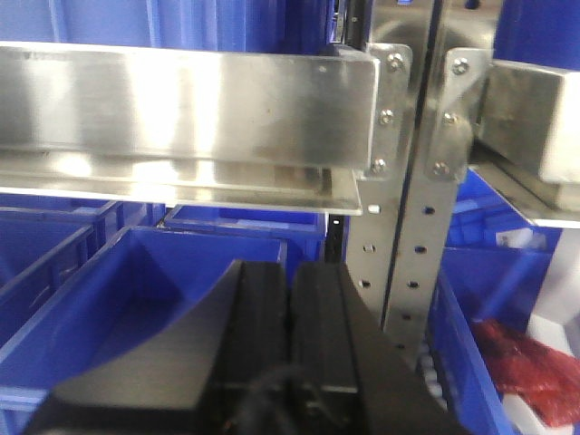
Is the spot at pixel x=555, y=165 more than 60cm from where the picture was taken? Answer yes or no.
No.

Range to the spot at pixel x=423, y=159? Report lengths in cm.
42.6

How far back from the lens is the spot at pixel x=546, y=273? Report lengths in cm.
89.7

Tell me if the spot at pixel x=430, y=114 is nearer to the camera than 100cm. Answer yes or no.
Yes.

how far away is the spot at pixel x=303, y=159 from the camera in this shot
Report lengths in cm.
29.5

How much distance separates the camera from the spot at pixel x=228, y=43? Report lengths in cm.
30.3

